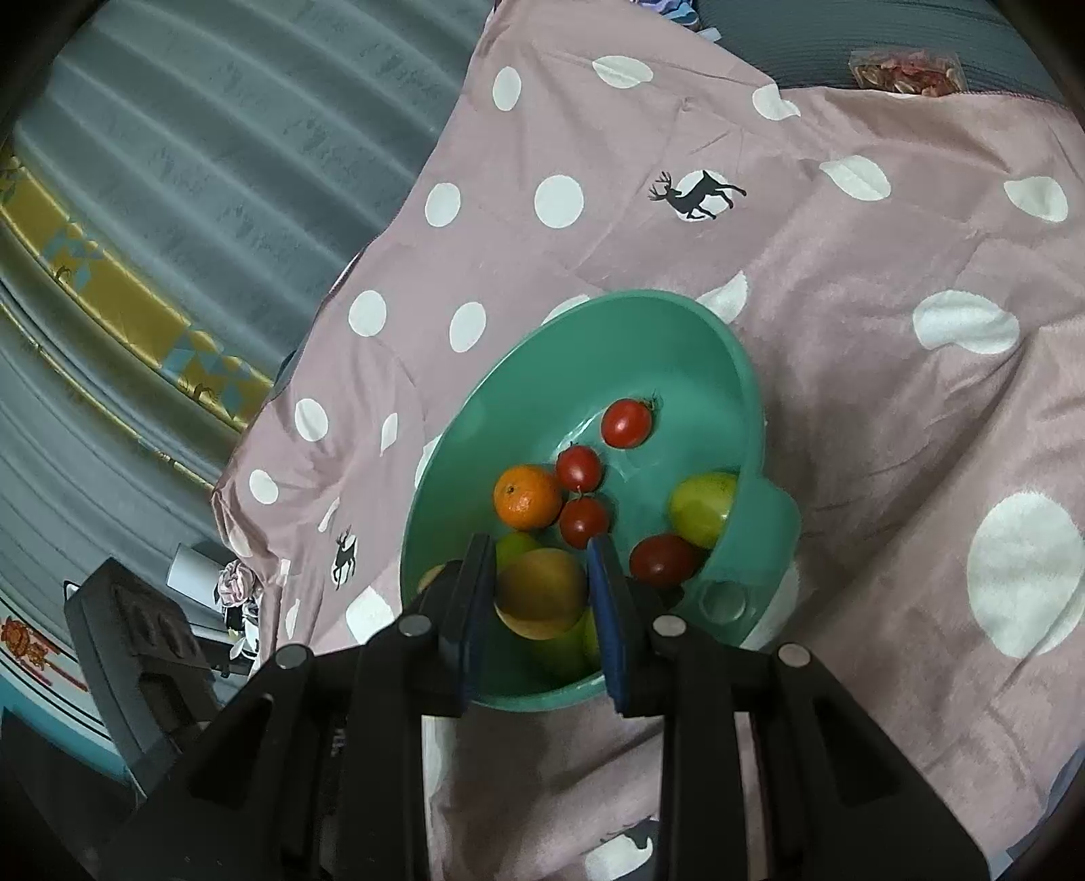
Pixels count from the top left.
**Question:** If this photo were flipped vertically, which side of the green fruit located at (698,506) would the orange located at (525,493) appear on, left or right? Answer in JSON.
**Answer:** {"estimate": "left"}

**Question:** If a card slides sideways across the lens and the green fruit located at (698,506) is still visible after the orange located at (525,493) is hidden, which side did the card come from, right or left? Answer in JSON.
**Answer:** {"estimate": "left"}

